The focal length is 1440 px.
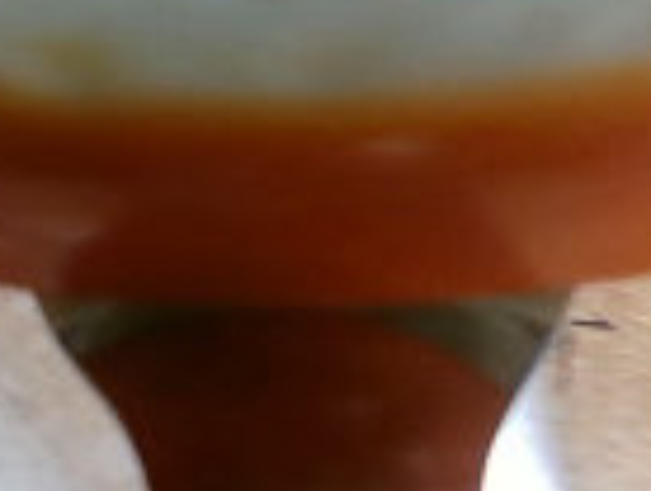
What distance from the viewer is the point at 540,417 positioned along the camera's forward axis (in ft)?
1.105

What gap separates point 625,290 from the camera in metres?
0.352

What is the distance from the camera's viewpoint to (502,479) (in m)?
0.331

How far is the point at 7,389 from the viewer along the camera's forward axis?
0.275 metres

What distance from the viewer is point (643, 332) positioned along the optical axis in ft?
1.160

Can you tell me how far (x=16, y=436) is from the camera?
0.902 feet

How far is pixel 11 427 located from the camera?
0.275 metres

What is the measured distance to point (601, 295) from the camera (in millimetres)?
348
